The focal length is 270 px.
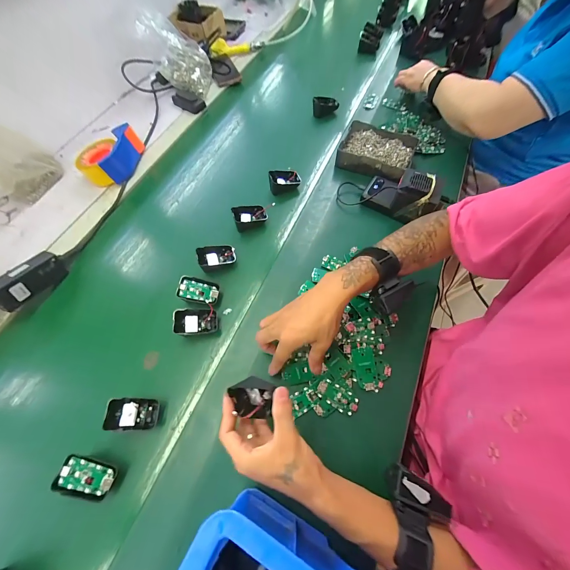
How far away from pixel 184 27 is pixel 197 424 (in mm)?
1153

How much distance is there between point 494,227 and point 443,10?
100.1cm

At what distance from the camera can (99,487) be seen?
35.5cm

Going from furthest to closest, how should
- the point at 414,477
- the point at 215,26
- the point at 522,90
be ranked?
1. the point at 215,26
2. the point at 522,90
3. the point at 414,477

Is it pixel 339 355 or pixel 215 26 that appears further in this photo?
pixel 215 26

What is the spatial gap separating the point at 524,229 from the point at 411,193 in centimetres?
24.3

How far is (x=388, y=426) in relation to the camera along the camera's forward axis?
47.2 cm

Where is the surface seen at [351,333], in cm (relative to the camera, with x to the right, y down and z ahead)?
(10.8, 7.9, 43.2)

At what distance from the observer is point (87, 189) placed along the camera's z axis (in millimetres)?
633

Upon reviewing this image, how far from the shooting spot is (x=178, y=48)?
2.488 feet

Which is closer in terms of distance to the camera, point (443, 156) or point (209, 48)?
point (443, 156)

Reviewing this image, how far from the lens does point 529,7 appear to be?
3.526 ft

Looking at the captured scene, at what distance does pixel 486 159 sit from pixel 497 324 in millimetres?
597

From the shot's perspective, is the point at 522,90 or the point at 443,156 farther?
the point at 443,156

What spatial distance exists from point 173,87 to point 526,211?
0.941 meters

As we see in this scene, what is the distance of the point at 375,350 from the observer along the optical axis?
16.98 inches

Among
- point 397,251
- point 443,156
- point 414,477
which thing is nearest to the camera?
point 414,477

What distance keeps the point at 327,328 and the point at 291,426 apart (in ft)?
0.403

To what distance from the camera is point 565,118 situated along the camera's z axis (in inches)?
22.41

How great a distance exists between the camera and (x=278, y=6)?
110.0 cm

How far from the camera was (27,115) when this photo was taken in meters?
0.837

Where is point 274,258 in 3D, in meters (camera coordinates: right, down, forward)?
(-0.024, -0.059, 0.594)

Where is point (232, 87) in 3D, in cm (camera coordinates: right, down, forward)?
(-16.7, -62.9, 84.7)
